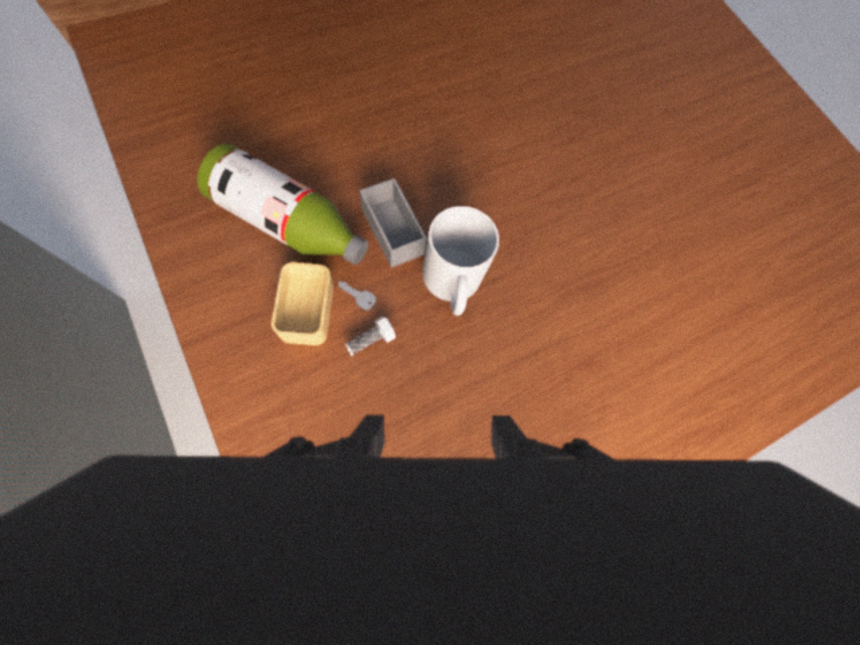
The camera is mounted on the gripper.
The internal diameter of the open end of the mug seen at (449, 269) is 6.8 centimeters.
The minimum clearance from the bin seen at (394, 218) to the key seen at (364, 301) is 4.1 centimeters.
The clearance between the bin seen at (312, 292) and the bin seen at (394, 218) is 7.0 centimeters.
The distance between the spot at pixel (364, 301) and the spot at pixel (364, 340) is 5.2 centimeters.
